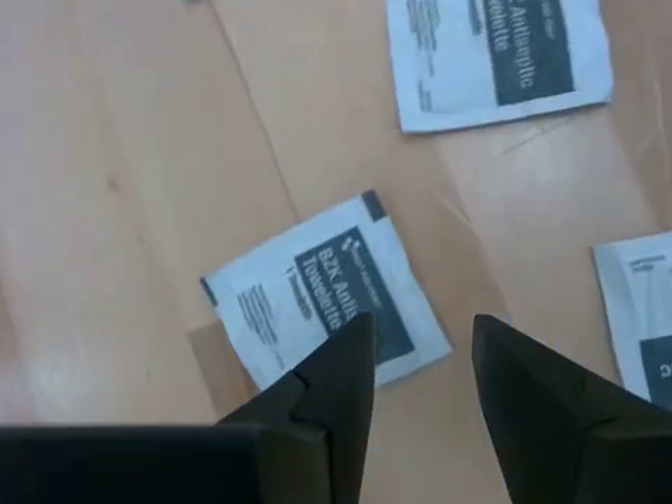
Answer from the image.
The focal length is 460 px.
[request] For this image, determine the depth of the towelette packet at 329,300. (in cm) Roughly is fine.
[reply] 13 cm
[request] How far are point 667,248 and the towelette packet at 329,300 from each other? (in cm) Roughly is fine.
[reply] 9 cm
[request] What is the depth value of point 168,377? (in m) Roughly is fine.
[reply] 0.14 m
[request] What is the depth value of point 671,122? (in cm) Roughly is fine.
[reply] 11 cm
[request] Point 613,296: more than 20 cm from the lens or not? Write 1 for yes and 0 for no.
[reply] 0
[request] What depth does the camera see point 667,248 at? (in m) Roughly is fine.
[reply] 0.11 m
